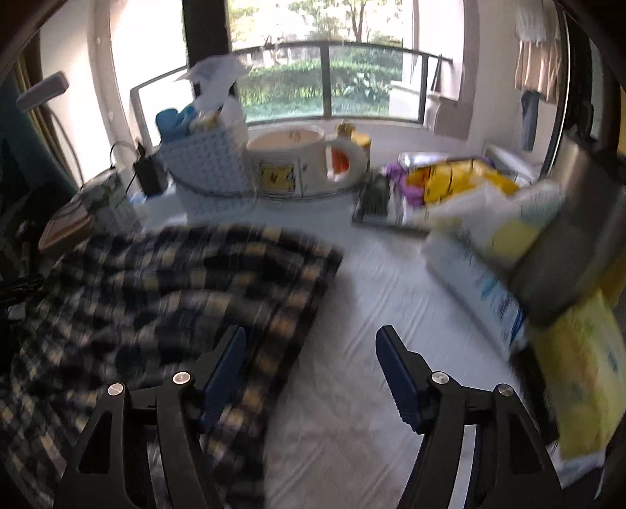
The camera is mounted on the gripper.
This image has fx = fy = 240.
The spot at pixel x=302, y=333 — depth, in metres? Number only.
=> 0.152
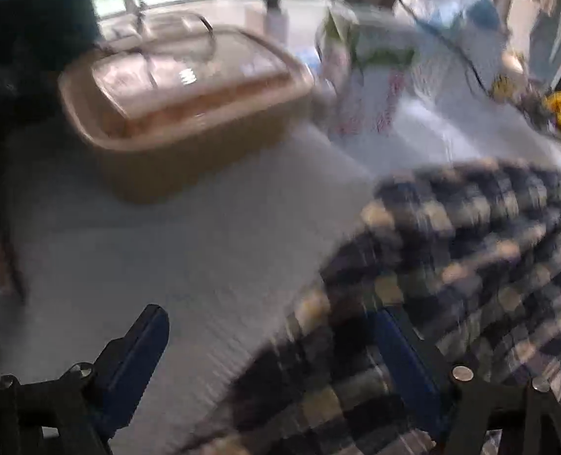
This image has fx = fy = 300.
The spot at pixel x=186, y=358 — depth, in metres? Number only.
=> 0.141
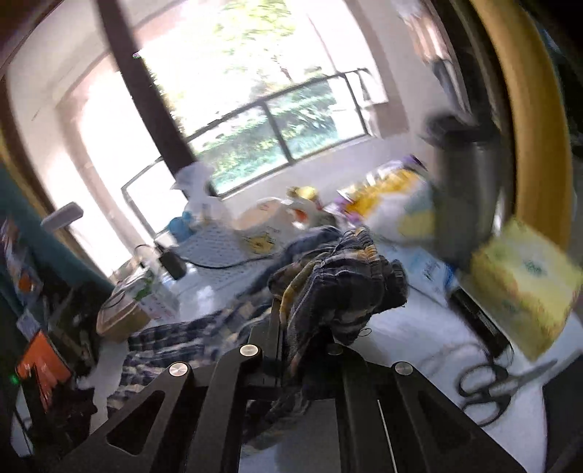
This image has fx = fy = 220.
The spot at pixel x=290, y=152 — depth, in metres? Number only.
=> 1.827
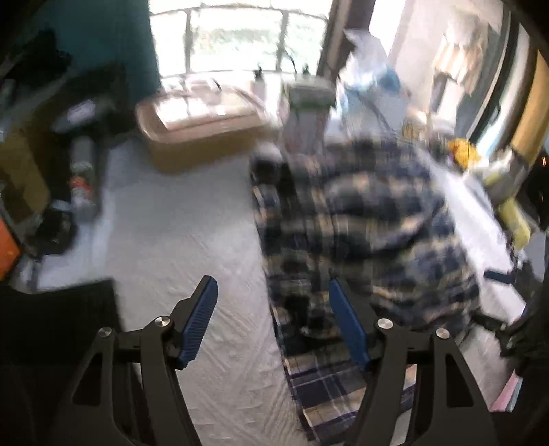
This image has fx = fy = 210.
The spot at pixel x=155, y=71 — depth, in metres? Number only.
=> 0.208
